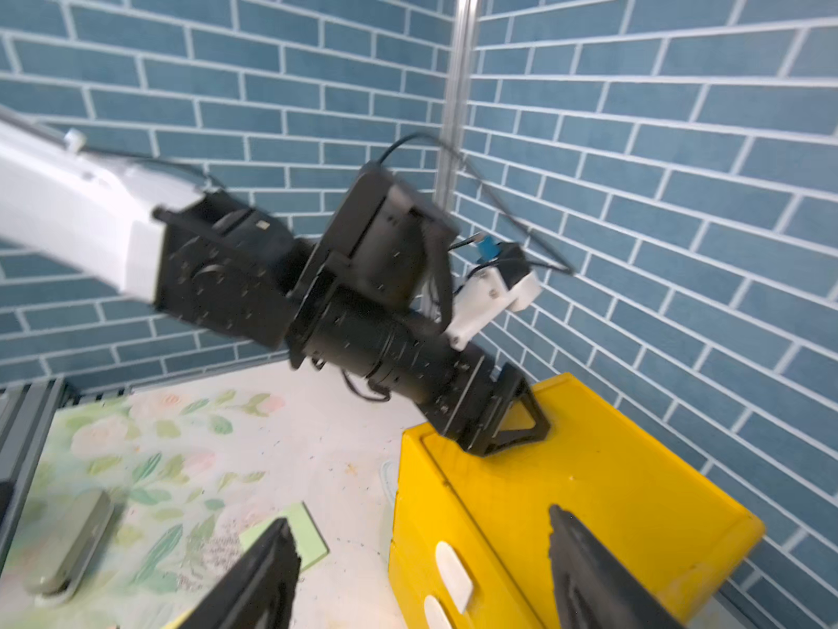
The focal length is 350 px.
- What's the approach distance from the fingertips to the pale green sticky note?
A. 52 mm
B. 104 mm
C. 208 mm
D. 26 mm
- C
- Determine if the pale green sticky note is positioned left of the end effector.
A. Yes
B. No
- A
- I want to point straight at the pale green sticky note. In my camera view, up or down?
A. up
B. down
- B
